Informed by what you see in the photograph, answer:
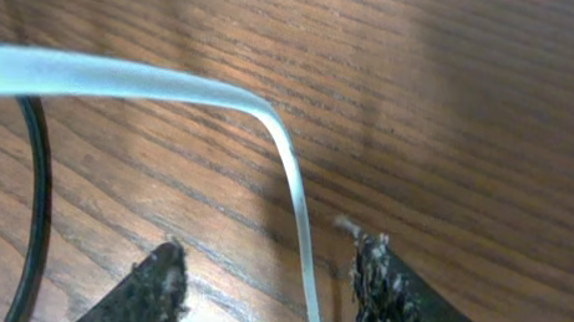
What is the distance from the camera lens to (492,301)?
143 millimetres

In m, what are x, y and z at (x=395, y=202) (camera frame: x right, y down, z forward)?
(0.039, 0.015, 0.150)

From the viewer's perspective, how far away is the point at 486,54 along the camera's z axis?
15.8cm

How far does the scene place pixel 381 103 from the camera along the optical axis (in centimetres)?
15.6

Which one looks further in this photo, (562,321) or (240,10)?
(240,10)

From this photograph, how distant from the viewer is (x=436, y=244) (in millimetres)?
147

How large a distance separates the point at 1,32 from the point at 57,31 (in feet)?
0.087

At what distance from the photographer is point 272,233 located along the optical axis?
0.149 m

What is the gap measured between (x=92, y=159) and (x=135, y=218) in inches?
1.17

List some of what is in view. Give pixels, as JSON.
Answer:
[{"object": "white cable", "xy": [294, 200]}]

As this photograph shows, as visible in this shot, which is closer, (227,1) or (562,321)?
(562,321)

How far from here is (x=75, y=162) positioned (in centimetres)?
15.5

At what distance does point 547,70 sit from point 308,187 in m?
0.101

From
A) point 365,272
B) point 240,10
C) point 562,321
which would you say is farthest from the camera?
point 240,10

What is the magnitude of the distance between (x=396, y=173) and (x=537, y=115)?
0.186 feet

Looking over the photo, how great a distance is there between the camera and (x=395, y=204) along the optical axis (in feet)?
0.491

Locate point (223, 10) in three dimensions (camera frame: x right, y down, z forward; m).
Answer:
(-0.027, -0.063, 0.165)

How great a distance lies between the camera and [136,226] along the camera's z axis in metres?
0.151
